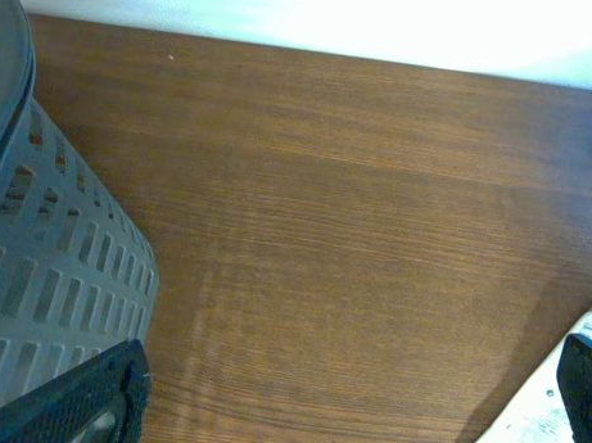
how far in front of the tool tip is the grey slatted basket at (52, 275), along the approach
(Unit: centimetres) Answer: 11.4
The gripper must shift which way to line up with the grey slatted basket, left or right? Answer: left
